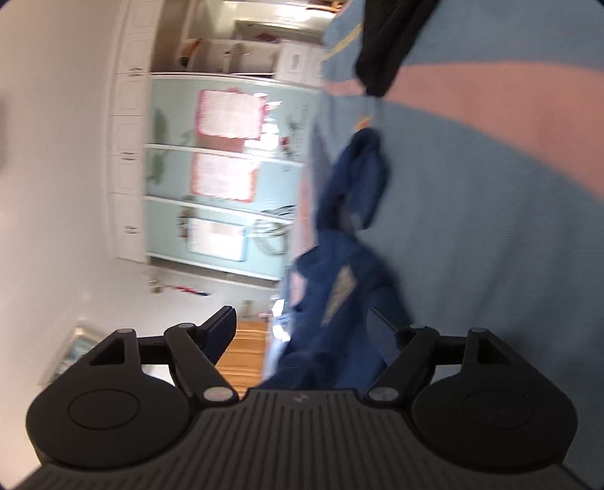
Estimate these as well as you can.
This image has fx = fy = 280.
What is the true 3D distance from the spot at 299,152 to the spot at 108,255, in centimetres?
roughly 249 cm
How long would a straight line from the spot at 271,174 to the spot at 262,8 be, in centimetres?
roughly 321 cm
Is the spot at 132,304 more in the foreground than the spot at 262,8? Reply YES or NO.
YES
